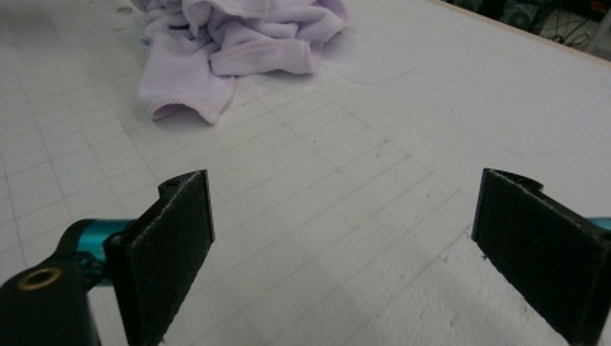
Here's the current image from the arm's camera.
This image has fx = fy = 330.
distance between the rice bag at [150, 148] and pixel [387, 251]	rice bag not visible
lens-to-cloth at [231, 39] distance	27.4 cm
